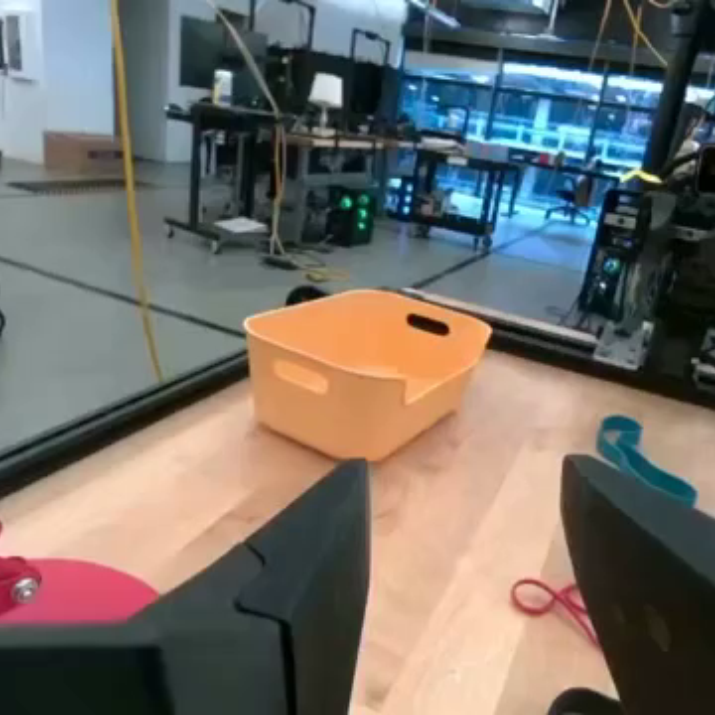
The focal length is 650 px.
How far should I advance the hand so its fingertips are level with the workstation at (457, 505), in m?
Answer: 0.280 m
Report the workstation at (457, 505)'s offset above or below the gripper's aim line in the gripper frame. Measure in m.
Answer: 0.183 m down
